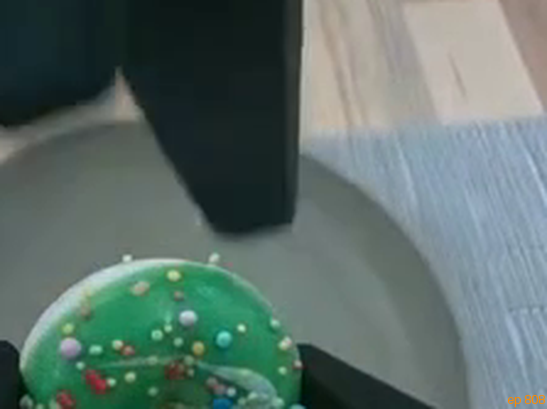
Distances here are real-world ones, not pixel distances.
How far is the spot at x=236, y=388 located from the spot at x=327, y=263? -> 8.4 inches.
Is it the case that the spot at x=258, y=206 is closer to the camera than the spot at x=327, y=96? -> Yes.
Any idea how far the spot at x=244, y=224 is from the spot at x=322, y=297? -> 7.4 inches.
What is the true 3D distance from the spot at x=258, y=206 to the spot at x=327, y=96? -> 10.0 inches.
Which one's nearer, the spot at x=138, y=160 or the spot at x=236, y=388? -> The spot at x=236, y=388.
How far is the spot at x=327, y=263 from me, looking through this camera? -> 11.9 inches.
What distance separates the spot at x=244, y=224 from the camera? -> 4.5 inches.
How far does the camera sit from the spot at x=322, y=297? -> 11.7 inches.
